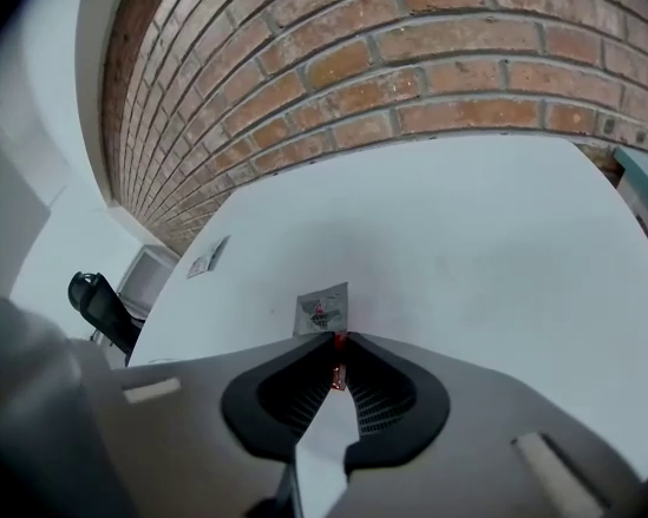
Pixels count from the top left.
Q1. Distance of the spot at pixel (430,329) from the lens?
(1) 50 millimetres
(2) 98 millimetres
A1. (2)

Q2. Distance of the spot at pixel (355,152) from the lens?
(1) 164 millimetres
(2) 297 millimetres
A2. (2)

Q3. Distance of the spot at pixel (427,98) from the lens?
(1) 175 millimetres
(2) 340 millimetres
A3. (1)

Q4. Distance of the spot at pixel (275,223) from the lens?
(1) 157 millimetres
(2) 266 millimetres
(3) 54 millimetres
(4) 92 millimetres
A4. (2)

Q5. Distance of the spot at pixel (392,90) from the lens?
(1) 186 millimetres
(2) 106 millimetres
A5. (1)

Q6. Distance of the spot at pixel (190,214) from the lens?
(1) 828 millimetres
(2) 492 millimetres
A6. (1)

